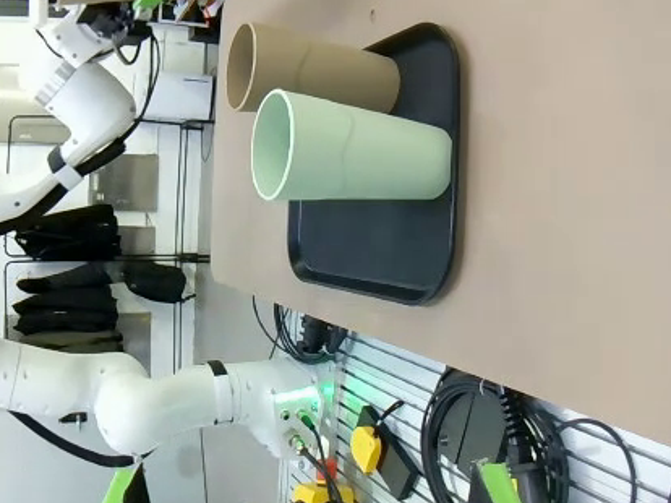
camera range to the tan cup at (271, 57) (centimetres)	48
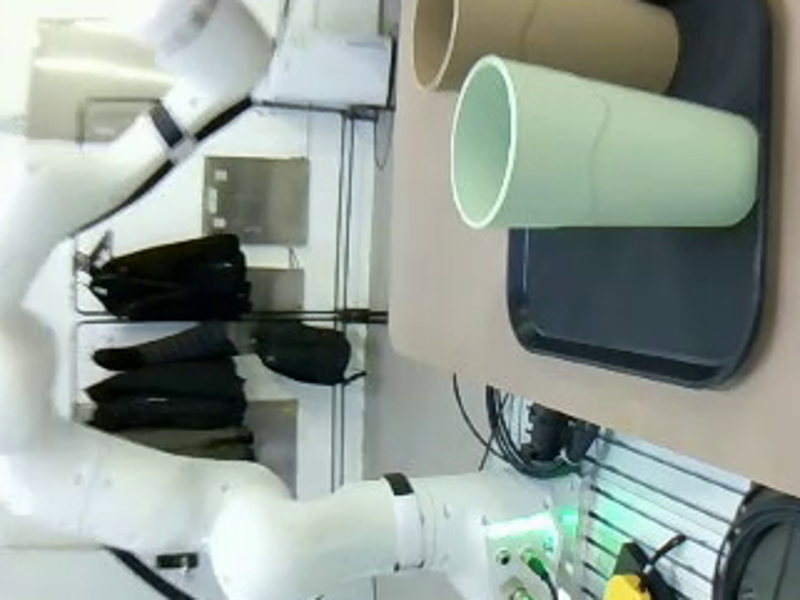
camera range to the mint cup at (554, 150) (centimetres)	42
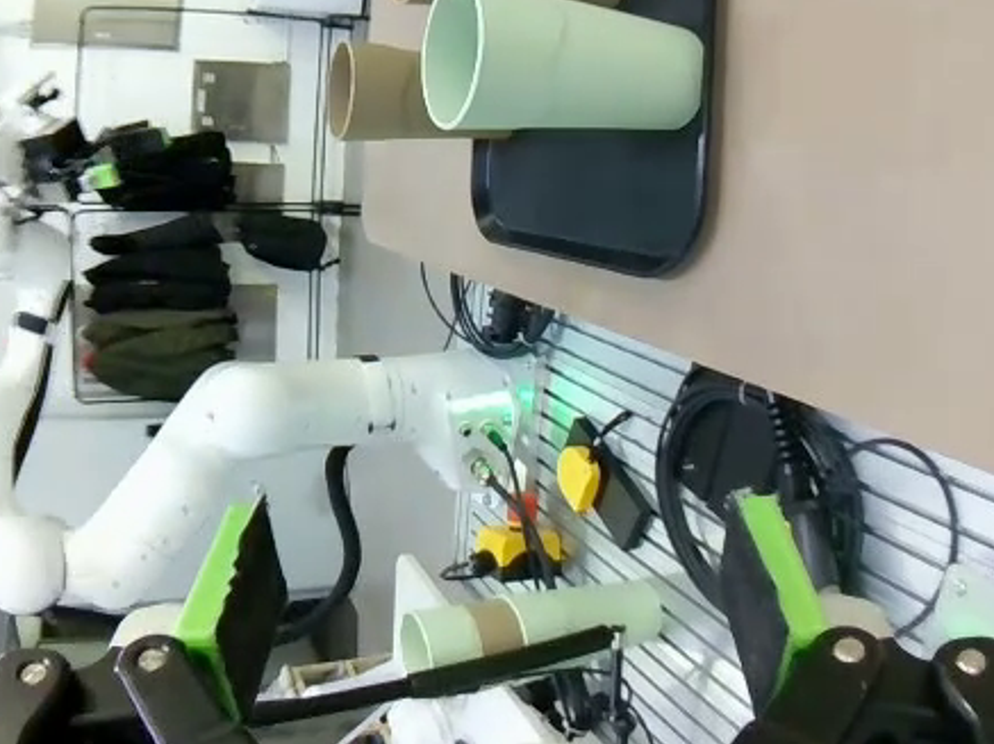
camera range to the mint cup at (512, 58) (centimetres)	42
